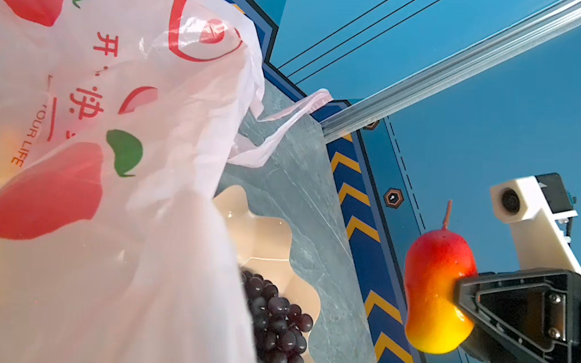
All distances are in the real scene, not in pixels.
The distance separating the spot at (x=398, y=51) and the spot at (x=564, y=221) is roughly 0.574 meters.
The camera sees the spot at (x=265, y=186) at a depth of 0.612 meters.
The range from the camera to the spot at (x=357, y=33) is 0.741 meters.
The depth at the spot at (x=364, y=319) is 0.787 meters.
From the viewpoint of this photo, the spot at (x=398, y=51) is 0.815 meters away.
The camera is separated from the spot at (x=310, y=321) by 0.438 meters.
